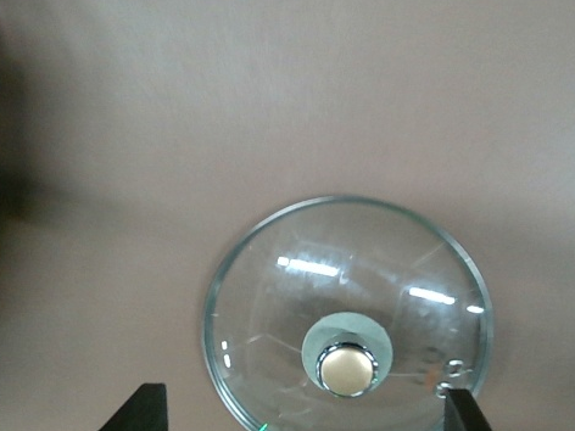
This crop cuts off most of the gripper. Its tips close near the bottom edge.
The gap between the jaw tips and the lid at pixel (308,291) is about 23 centimetres.
